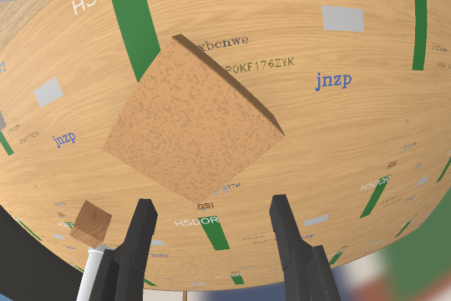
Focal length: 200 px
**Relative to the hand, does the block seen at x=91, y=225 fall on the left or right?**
For the block seen at x=91, y=225, it's left.

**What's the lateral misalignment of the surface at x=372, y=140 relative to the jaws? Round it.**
19 cm to the right, approximately.

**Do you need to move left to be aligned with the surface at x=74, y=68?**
yes

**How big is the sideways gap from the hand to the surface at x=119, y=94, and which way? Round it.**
Something like 8 cm to the left.

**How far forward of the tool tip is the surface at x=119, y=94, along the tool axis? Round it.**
Around 6 cm forward.

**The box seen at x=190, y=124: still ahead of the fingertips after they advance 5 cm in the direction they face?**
no

